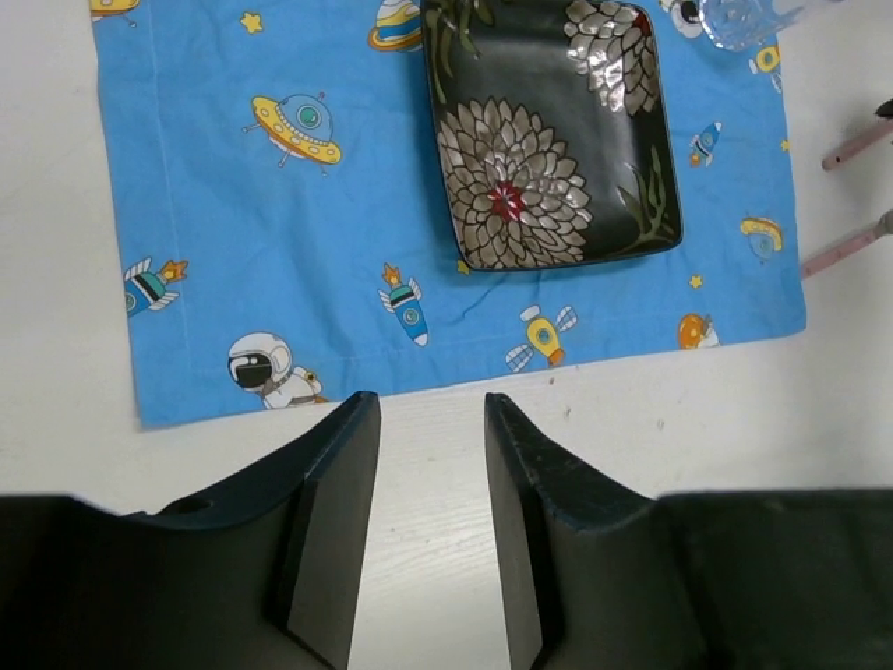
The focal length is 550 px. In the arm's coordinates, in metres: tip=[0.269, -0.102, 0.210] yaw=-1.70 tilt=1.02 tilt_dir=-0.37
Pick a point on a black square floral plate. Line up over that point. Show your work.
Black square floral plate: pixel (550, 122)
Going straight down, the gripper lands at: (320, 395)
Gap right in the picture ≈ 0.158 m
Gap up in the picture ≈ 0.197 m
Picture right, in the arm's axes = (cos(yaw), sin(yaw)) = (cos(-1.70), sin(-1.70)) = (-0.129, -0.992)
Picture up, in the arm's axes = (-sin(yaw), cos(yaw)) = (0.992, -0.129)
Move = gap right × picture right + gap up × picture up = 0.158 × (-0.129, -0.992) + 0.197 × (0.992, -0.129) = (0.175, -0.182) m
New position = tip + move = (0.269, -0.102) + (0.175, -0.182) = (0.444, -0.284) m
Distance to move = √(0.175² + (-0.182)²) = 0.252 m
Already lined up (within 0.02 m)? 0.252 ≥ 0.02, so no
